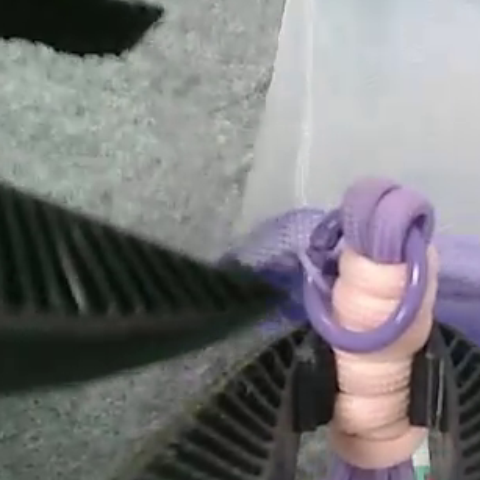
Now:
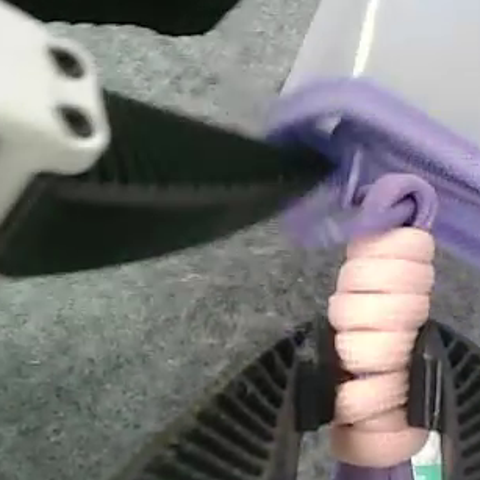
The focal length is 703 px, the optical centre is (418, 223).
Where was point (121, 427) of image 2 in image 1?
[100, 433]
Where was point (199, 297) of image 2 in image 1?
hidden
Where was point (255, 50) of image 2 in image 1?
[235, 50]
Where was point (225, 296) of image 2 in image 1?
hidden
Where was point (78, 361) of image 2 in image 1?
hidden
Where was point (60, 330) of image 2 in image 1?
hidden
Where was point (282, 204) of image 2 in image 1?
moved
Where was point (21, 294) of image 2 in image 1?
out of view
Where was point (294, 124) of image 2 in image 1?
moved
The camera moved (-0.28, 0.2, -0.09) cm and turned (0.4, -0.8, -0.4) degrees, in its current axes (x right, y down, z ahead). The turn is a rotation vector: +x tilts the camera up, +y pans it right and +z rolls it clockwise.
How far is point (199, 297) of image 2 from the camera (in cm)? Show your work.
In image 1: hidden, so can't triangulate
Depth by eye ≈ 24.0 cm
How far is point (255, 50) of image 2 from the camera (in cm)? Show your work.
In image 1: (235, 50)
Lens distortion: small
With the camera's turn undone = (235, 50) rotated by (-0.4, 0.8, 0.4) degrees = (247, 55)
Disparity in x = 247 − 255 = -8 px, too small to triangulate
Depth by eye ≈ 28.0 cm
